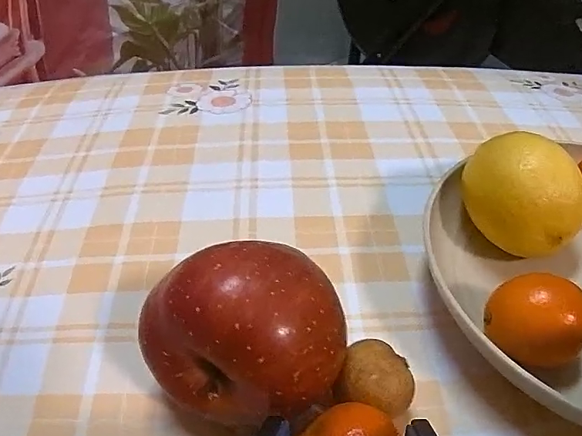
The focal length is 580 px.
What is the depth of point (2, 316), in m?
0.222
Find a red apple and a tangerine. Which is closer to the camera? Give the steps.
Red apple: pixel (241, 331), depth ≈ 15.8 cm
Tangerine: pixel (537, 317), depth ≈ 19.5 cm
Compare the depths: 15.8 < 19.5
Closer: red apple
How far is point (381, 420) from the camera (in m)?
0.157
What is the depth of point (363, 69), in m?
0.424
